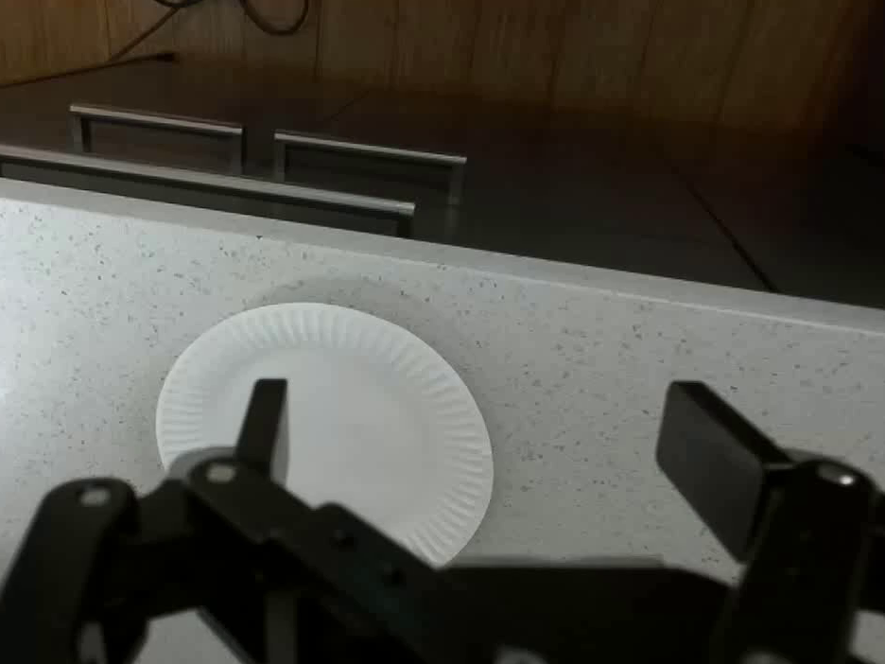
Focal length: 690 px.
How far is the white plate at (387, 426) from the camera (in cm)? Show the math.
Physical size ≈ 20.9 cm
Edge pixels: (179, 358), (492, 472)
Size in pixels = √((492 − 179)² + (472 − 358)²) = 333 px
Depth = focal length × physical size / size in pixels = 690 × 20.9 / 333 = 43.3 cm
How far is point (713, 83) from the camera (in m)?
1.08
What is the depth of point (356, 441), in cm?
45.7
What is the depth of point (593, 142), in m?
0.87
